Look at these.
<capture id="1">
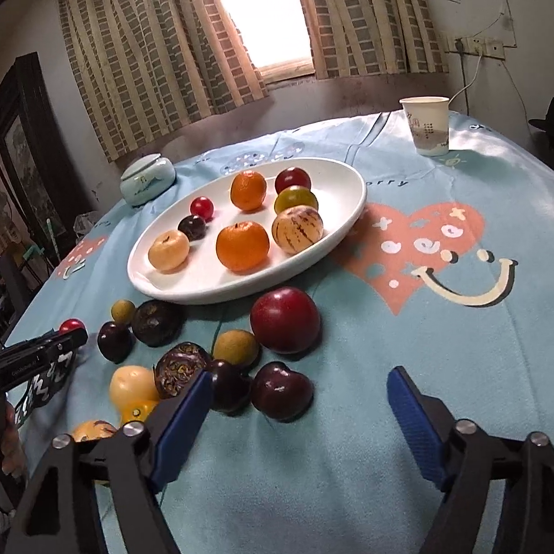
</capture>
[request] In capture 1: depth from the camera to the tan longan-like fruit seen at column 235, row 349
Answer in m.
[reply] 0.162
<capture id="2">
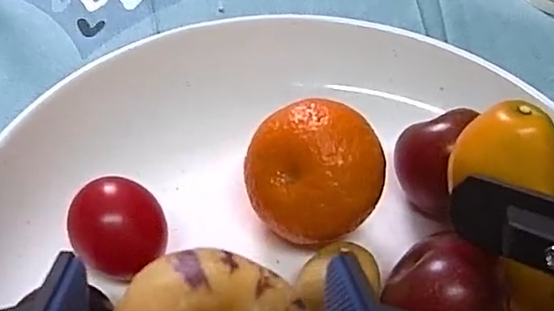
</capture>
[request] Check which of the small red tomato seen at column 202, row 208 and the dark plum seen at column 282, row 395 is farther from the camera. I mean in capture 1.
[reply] small red tomato
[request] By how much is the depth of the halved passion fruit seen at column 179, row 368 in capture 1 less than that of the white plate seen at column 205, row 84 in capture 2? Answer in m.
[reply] 0.058
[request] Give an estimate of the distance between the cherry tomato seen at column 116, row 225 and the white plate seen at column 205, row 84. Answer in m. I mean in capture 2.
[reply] 0.080
